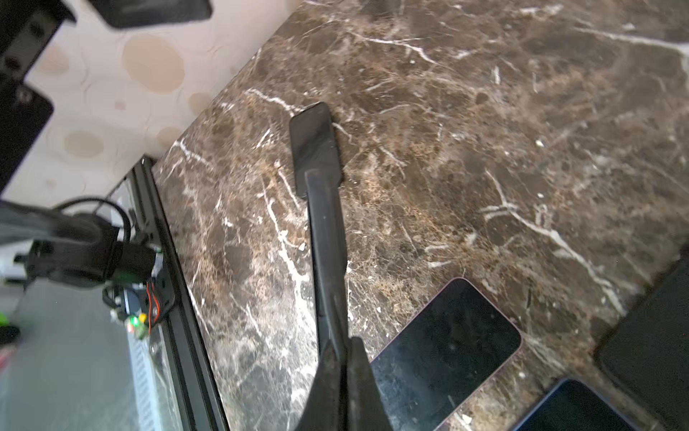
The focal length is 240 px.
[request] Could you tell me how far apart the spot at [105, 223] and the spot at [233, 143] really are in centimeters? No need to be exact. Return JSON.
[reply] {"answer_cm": 23}
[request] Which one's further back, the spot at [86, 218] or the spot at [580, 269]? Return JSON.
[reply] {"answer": "spot at [86, 218]"}
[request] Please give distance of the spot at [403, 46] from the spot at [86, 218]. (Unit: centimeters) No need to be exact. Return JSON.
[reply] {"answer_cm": 52}
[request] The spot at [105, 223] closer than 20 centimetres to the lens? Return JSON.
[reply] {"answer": false}
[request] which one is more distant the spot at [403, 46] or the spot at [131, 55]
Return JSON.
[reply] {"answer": "spot at [131, 55]"}
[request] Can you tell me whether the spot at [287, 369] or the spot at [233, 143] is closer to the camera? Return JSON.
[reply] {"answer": "spot at [287, 369]"}
